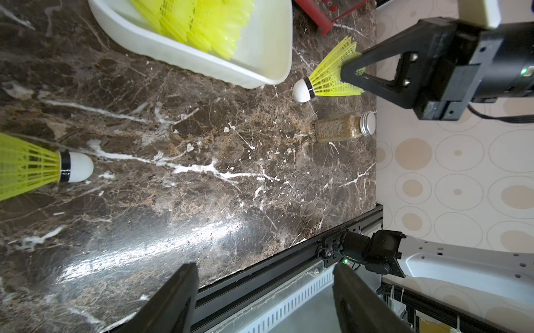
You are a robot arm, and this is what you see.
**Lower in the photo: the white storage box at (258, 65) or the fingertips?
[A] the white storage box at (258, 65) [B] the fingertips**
[B] the fingertips

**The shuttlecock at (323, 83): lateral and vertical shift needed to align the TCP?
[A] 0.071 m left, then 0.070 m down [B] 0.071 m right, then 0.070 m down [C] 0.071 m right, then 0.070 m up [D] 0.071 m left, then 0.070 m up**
[C] 0.071 m right, then 0.070 m up

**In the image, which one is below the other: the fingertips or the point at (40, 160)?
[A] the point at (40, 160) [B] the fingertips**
[B] the fingertips

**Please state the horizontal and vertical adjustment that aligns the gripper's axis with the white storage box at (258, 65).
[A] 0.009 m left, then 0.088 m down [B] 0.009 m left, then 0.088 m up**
[B] 0.009 m left, then 0.088 m up

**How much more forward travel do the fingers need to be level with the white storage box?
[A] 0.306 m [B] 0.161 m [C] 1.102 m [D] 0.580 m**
[A] 0.306 m

